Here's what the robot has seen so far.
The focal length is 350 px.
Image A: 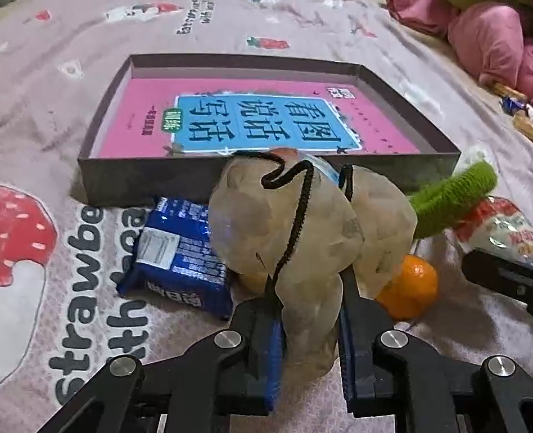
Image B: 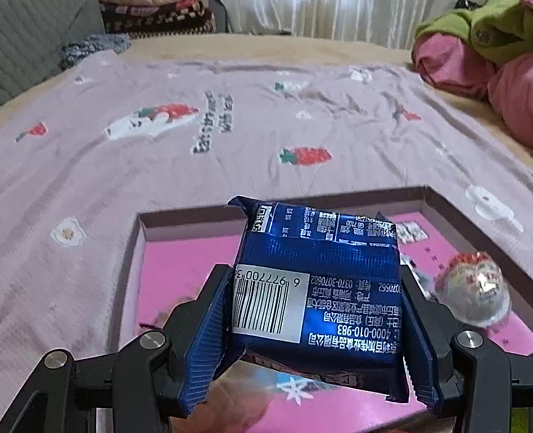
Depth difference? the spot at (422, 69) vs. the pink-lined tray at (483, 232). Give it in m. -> 0.619 m
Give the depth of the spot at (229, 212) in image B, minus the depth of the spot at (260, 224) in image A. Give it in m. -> 0.224 m
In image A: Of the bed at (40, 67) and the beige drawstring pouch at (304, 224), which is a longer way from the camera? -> the bed
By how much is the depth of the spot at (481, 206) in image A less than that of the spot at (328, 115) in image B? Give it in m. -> 0.422 m
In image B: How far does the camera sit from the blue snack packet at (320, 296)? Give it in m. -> 0.099 m
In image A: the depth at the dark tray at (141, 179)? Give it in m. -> 0.216 m
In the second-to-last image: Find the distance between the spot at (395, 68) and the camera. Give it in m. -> 0.530 m
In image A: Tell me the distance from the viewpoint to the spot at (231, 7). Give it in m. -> 0.642 m
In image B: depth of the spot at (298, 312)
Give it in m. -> 0.097 m
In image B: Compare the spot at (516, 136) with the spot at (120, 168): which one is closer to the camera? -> the spot at (120, 168)
